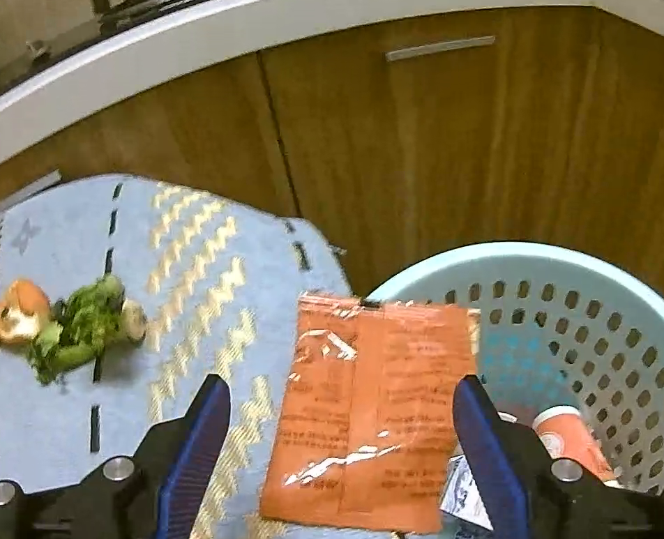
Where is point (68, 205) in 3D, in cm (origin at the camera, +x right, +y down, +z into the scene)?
(-22.9, -5.7, 32.0)

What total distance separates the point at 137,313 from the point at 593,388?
1.185 ft

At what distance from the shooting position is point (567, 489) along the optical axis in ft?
0.207

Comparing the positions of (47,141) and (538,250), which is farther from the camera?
(47,141)

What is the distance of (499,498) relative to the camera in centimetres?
7.4

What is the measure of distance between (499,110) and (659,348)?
1.267 ft

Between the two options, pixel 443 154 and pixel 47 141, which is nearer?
pixel 47 141

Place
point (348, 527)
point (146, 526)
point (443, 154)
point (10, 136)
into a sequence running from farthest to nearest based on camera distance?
1. point (443, 154)
2. point (10, 136)
3. point (348, 527)
4. point (146, 526)

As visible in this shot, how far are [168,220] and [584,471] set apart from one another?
0.272 metres

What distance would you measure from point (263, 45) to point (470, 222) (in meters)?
0.425

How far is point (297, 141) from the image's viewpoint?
0.459 metres

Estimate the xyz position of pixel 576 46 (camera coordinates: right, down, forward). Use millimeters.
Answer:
(339, -317, 472)

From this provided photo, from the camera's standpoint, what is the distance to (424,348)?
0.600ft

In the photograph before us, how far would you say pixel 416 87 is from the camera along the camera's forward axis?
459 mm

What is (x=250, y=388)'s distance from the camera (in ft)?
0.609

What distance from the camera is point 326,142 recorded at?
47.3cm

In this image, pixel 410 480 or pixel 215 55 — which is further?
pixel 215 55

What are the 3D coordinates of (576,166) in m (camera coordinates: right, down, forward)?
(0.399, -0.171, 0.609)

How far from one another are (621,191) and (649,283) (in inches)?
5.78

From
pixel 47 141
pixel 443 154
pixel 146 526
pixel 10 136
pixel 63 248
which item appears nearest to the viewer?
pixel 146 526

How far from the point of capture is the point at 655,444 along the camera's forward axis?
0.761 feet

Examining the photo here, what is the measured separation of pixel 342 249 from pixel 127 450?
0.435m

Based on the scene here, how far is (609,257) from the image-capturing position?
0.603 m
